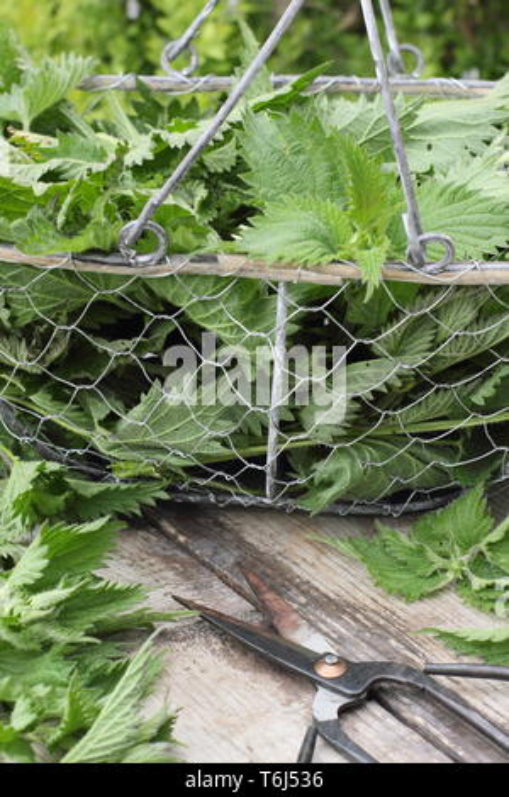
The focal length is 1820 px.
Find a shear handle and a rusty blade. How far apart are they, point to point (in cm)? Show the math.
Shear handle: pixel (335, 741), depth ≈ 82.6 cm
Rusty blade: pixel (284, 614), depth ≈ 90.9 cm
Gap across the image ≈ 5.3 cm
Depth gap = 90.9 − 82.6 = 8.3 cm
Straight-line distance = √(gap across the image² + depth gap²) = √(5.3² + 8.3²) = 9.8 cm
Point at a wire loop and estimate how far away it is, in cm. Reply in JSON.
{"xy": [148, 256], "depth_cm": 90.8}
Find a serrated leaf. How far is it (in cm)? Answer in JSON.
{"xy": [119, 714], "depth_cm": 81.2}
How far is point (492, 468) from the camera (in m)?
0.982
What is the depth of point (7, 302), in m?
0.967
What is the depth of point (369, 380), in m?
0.937
